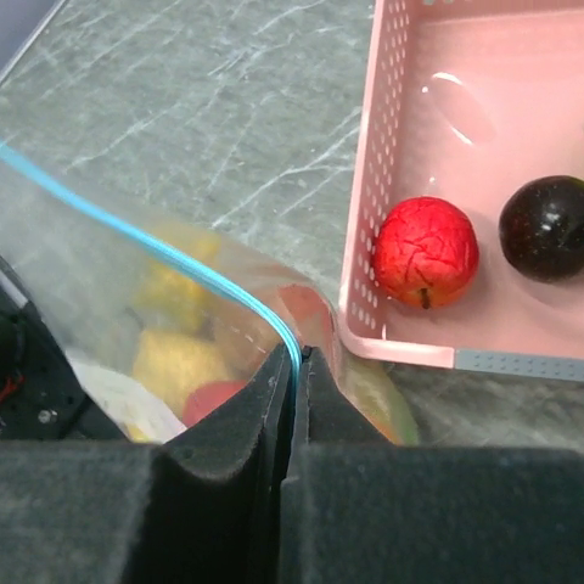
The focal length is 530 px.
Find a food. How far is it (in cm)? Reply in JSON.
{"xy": [425, 260], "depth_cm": 30.7}
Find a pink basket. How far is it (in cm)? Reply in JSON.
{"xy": [489, 72], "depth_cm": 39.6}
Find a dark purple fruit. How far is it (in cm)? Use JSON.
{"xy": [557, 225], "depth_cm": 29.9}
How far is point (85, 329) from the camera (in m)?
0.441
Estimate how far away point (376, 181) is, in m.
0.344
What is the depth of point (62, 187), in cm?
48.9
